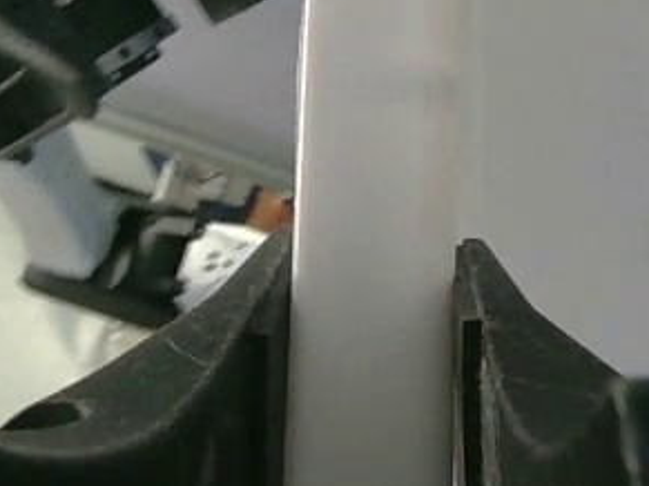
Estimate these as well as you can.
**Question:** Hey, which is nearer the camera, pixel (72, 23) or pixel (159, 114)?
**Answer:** Pixel (72, 23).

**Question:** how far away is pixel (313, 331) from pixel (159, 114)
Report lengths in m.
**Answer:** 0.876 m.

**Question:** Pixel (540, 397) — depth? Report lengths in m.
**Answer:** 0.078 m.

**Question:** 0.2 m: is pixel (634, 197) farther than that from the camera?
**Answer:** Yes.

